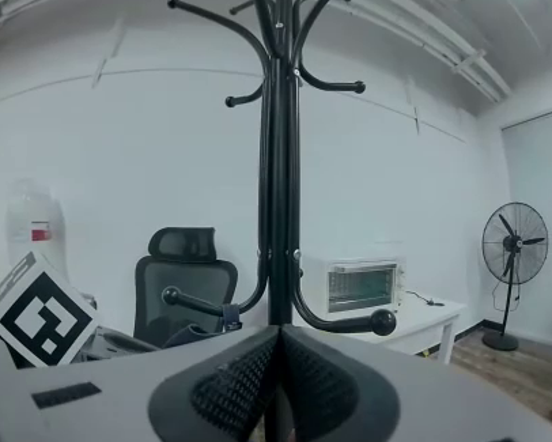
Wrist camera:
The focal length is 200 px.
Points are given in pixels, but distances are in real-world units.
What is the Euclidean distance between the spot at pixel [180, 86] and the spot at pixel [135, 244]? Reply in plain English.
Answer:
About 102.0 cm, straight-line.
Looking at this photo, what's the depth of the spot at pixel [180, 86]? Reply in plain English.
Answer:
The spot at pixel [180, 86] sits about 113.4 cm away.
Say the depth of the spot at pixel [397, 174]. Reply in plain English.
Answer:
Its depth is about 150.4 cm.
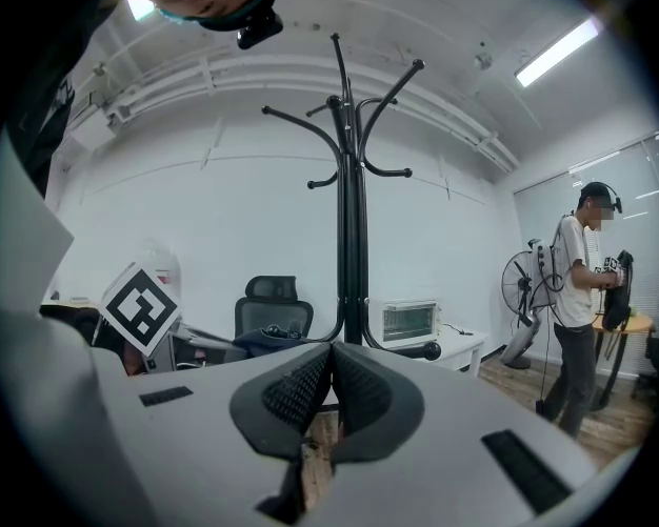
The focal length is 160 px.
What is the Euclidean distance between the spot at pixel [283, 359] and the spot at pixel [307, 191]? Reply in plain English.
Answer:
About 135.5 cm, straight-line.
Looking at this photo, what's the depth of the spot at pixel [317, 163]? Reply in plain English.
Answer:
The spot at pixel [317, 163] sits about 130.4 cm away.
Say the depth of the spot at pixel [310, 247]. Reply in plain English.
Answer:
Its depth is about 121.6 cm.
